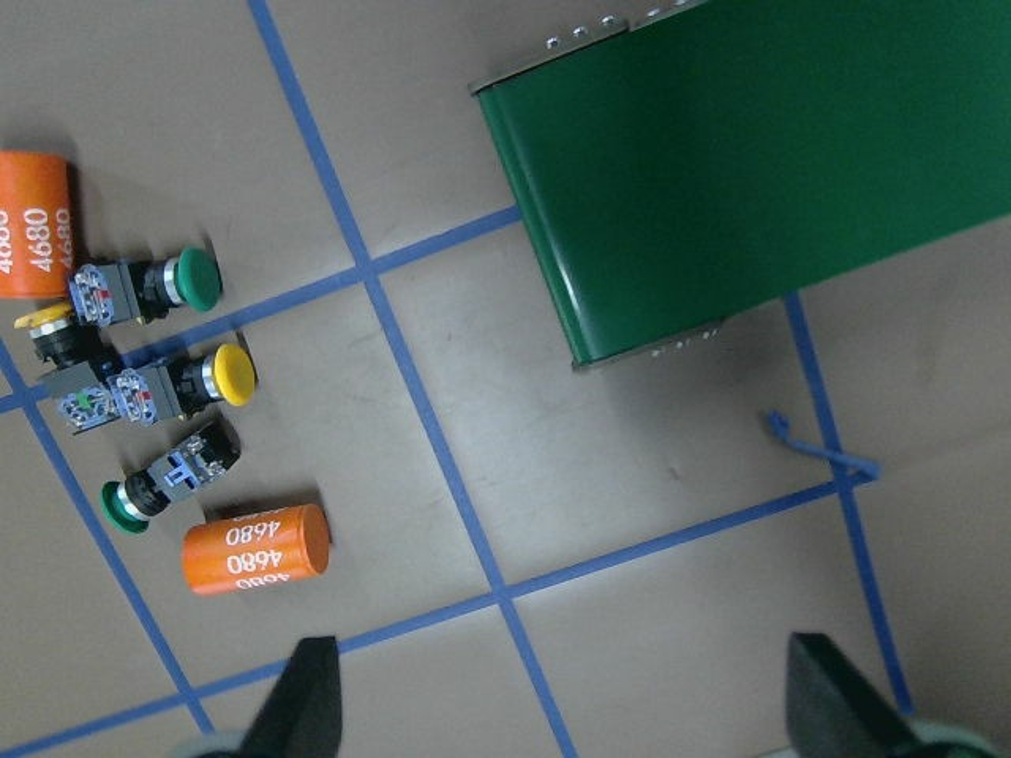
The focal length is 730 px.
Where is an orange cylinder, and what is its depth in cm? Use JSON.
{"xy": [275, 545], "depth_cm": 43.5}
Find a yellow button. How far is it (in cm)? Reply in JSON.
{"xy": [233, 371], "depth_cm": 42.8}
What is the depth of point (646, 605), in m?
0.496
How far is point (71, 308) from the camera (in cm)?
41.9
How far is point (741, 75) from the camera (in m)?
0.342
